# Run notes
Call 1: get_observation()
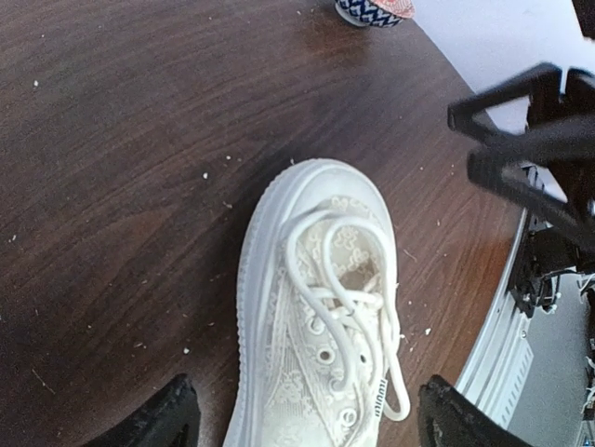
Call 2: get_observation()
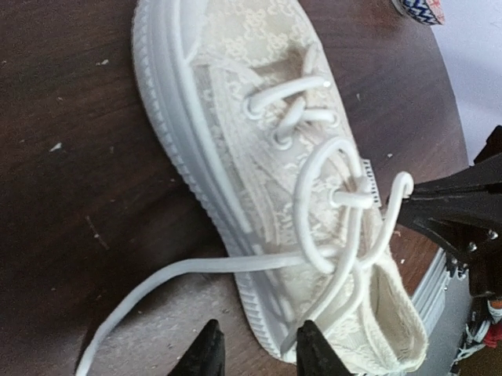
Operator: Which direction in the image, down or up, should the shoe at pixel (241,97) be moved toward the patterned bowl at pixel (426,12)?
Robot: up
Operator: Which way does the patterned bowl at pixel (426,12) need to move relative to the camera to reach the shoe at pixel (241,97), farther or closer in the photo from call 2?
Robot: closer
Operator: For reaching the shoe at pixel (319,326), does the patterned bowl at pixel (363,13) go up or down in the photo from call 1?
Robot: down
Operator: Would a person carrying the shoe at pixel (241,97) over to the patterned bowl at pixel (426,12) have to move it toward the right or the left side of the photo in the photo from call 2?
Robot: right
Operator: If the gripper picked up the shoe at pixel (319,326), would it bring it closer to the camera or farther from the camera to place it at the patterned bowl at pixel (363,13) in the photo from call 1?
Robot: farther
